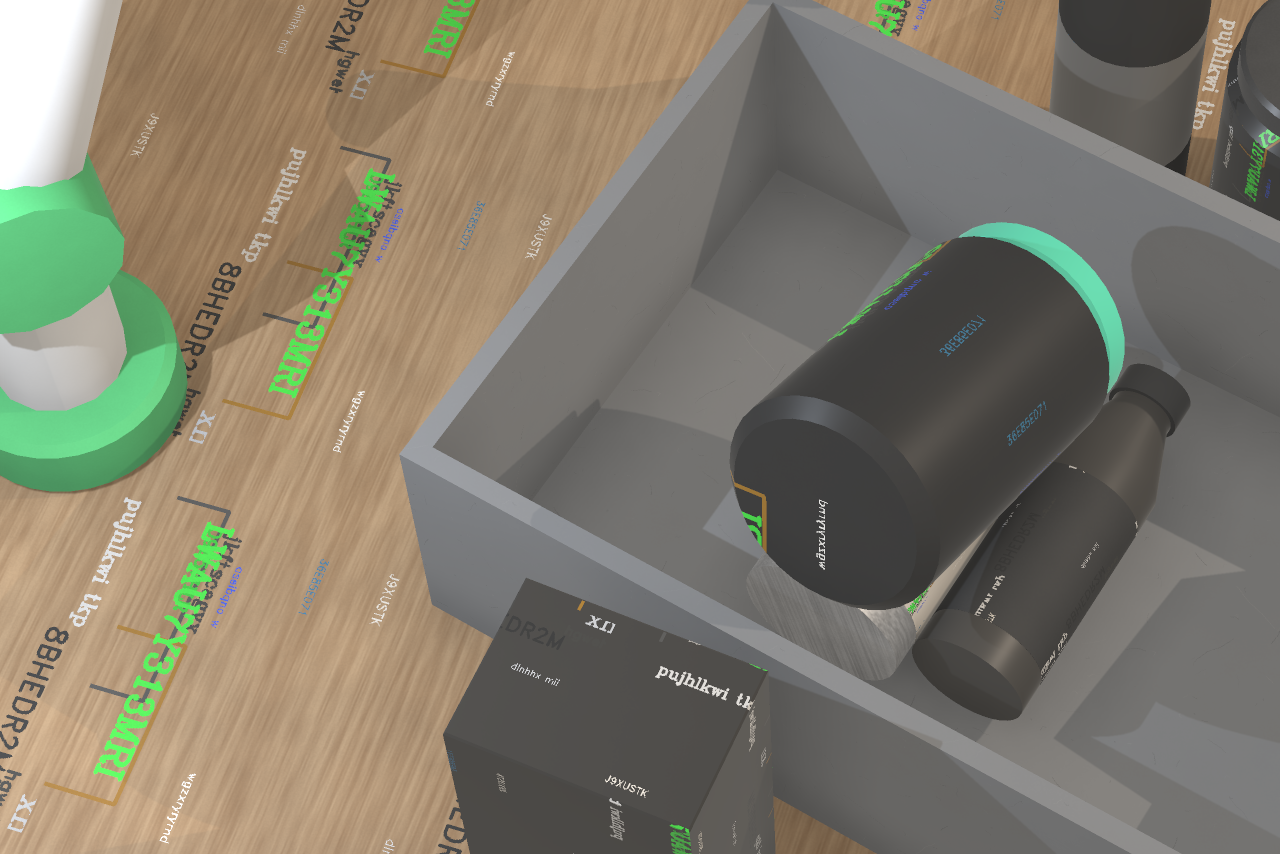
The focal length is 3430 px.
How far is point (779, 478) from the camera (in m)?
1.227
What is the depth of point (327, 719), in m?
1.359
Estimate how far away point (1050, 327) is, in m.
1.254
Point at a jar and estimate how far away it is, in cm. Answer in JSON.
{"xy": [927, 415], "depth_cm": 120.6}
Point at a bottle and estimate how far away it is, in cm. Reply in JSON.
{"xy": [1052, 553], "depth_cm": 132.3}
